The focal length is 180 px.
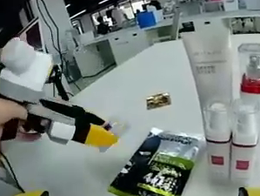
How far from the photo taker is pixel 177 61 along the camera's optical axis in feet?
2.457

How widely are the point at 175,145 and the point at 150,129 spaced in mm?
86

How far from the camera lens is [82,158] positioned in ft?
1.195

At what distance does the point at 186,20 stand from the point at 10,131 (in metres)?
2.670

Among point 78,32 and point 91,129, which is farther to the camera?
point 78,32

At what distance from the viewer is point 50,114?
0.222m

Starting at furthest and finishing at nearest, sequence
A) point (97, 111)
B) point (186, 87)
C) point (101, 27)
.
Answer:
point (101, 27) > point (97, 111) > point (186, 87)

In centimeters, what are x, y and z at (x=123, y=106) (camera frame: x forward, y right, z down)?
(52.2, -1.7, 2.5)

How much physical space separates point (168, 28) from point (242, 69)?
9.034 ft

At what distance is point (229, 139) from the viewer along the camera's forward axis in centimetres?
17.0

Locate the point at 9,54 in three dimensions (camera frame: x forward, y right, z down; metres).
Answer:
(0.184, -0.148, -0.055)

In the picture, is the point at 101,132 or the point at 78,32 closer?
the point at 101,132

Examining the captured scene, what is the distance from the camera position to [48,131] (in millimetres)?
223

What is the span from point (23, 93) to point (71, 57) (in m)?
4.087

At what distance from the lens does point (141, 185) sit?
0.252 metres

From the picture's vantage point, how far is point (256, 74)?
16.6 centimetres

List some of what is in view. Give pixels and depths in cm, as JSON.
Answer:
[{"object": "green pouch", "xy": [158, 169], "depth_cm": 26.9}, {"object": "tube", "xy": [211, 80], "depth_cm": 20.8}]

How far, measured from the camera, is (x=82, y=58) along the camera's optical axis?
3.799 m
